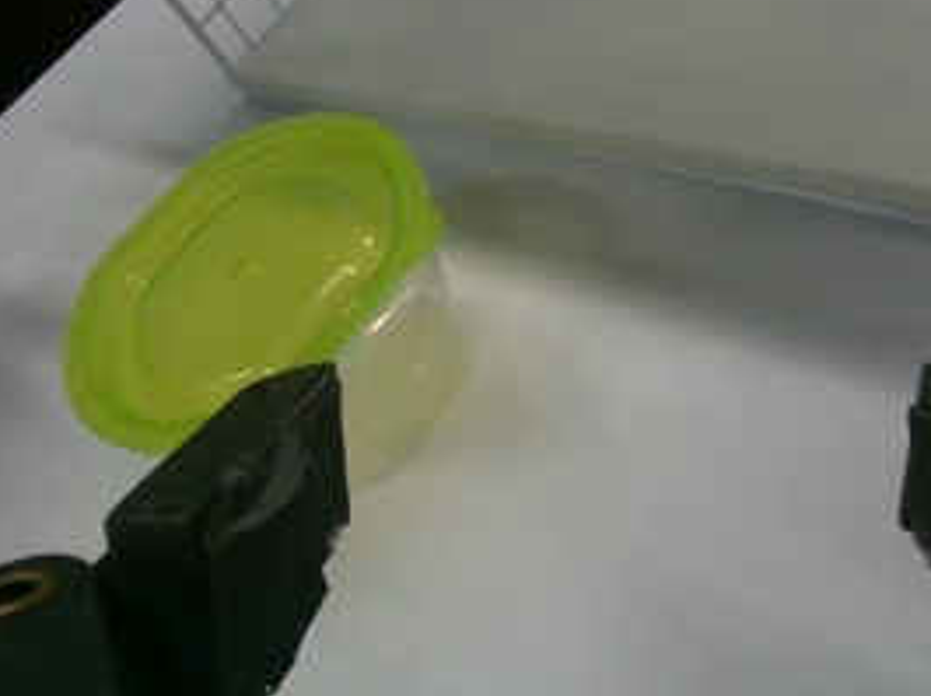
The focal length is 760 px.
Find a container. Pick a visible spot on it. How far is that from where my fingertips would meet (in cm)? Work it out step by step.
Where the fingertips would meet: at (619, 407), depth ≈ 11.2 cm
Container: at (267, 274), depth ≈ 19.3 cm
Ahead = object depth - fingertip depth = 19.3 - 11.2 = 8.1 cm
Right of the fingertips ≈ -8.3 cm
Down from the fingertips ≈ -2.9 cm
Straight-line distance = √(ahead² + right² + down²) = √(8.1² + (-8.3)² + (-2.9)²) = 12.0 cm
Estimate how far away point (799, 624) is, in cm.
16.2
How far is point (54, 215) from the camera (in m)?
0.367
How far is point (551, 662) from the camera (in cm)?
17.6
